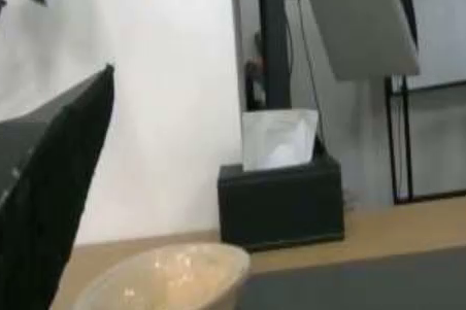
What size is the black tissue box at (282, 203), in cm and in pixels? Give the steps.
Actual size ≈ 19.4 cm
Opposite edges: (220, 211), (342, 196)
Apparent size = √((342 - 220)² + (211 - 196)²) = 123 px
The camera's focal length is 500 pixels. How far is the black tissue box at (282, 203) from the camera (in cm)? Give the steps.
Depth = focal length · actual size / apparent size = 500 · 19.4 / 123 = 78.9 cm
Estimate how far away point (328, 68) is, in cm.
323.7
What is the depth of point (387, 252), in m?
0.72
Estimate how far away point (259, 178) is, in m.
0.80
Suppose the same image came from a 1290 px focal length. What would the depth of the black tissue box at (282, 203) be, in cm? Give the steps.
Depth = focal length · actual size / apparent size = 1290 · 19.4 / 123 = 203.5 cm
